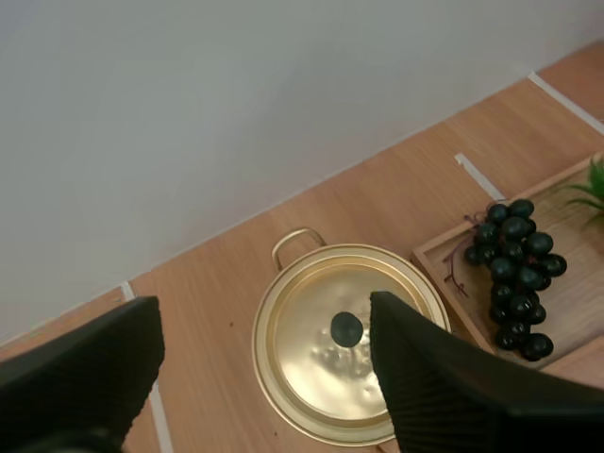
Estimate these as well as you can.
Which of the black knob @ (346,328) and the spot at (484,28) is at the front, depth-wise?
The black knob @ (346,328).
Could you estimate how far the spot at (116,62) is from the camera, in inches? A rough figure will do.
10 in.
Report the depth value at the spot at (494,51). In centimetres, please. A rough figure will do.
44 cm.
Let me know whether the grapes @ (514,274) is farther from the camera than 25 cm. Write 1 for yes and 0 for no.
1
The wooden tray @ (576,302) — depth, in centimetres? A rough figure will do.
36 cm.
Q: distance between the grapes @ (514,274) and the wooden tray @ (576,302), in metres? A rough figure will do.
0.09 m.
